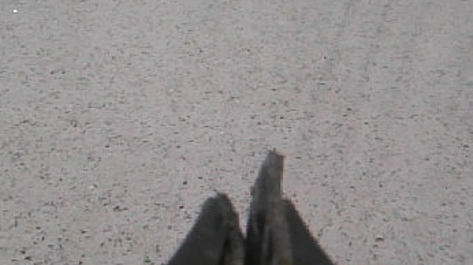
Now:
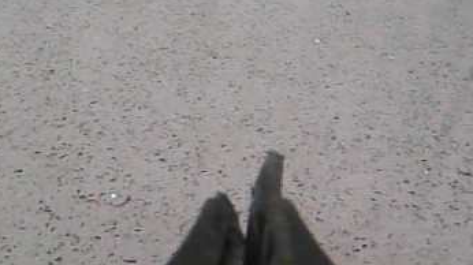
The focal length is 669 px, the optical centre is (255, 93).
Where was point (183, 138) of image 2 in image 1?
[46, 226]
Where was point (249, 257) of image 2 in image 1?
on the gripper
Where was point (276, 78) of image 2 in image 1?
[131, 141]
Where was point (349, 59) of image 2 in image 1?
[198, 107]
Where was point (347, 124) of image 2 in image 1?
[193, 187]
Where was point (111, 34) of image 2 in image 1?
out of view
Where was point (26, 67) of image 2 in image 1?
out of view
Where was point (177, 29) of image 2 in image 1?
[37, 91]
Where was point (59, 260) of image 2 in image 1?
out of view
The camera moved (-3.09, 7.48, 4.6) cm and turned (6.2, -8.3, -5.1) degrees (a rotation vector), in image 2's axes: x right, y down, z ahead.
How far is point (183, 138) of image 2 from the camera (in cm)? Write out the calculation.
Match in image 1: (46, 226)
Lens distortion: small
Without the rotation = (46, 226) rotated by (-6.2, 8.3, 5.1) degrees = (131, 282)
Disparity in y = 282 - 138 = 144 px
Pixels from centre = 282 - 93 = 189 px
Depth = (focal length * move down - pixels from centre * move ahead) / disparity = (669 * 7.48 - 189 * 4.6) / 144 = (5004.12 - 869.4) / 144 = 4134.72 / 144 = 28.7 cm
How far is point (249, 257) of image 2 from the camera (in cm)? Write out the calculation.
Match in image 1: it moves with the camera, so can't triangulate
Estimated depth ≈ 10.8 cm
